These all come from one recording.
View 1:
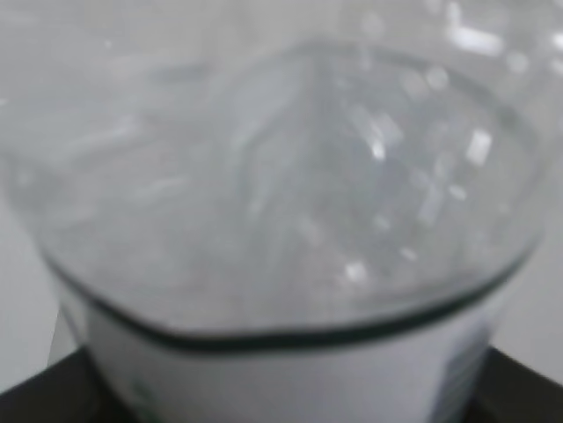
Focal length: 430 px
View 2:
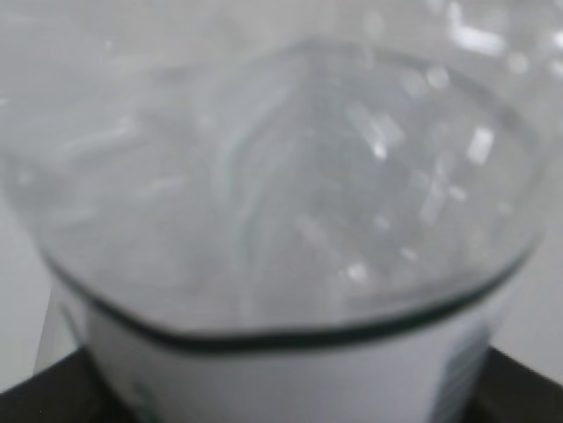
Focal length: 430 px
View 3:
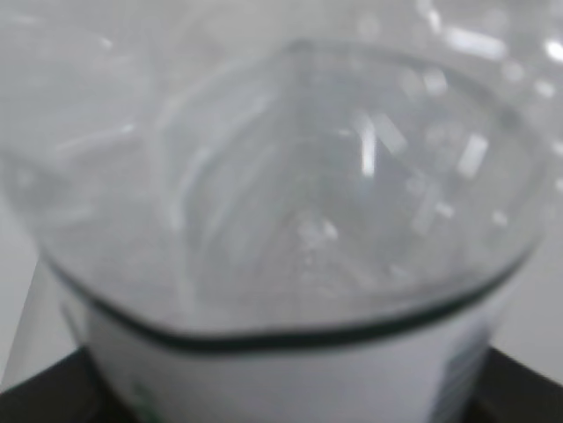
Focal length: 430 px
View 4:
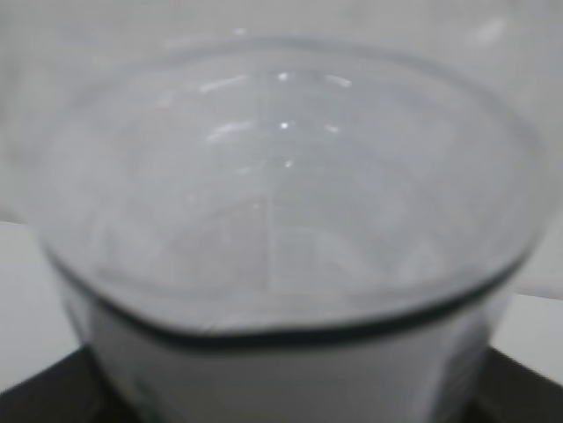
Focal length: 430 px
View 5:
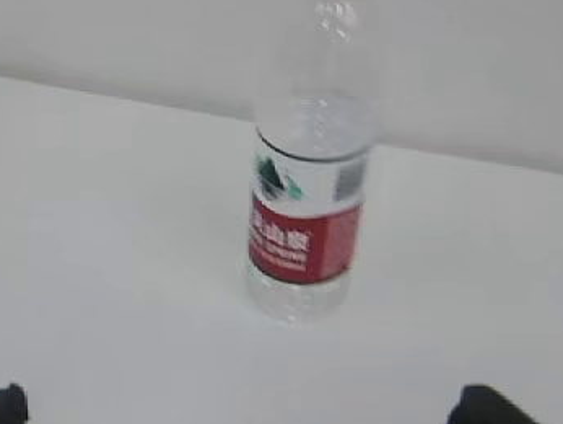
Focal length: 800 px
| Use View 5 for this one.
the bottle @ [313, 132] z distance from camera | 38.2 centimetres |
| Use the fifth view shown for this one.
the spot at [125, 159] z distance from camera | 58.3 centimetres |
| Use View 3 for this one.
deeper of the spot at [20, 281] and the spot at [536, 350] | the spot at [20, 281] |
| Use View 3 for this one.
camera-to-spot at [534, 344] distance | 26.3 centimetres |
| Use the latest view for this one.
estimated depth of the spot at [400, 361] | 44.9 centimetres |
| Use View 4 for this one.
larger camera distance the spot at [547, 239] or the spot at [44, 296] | the spot at [547, 239] |
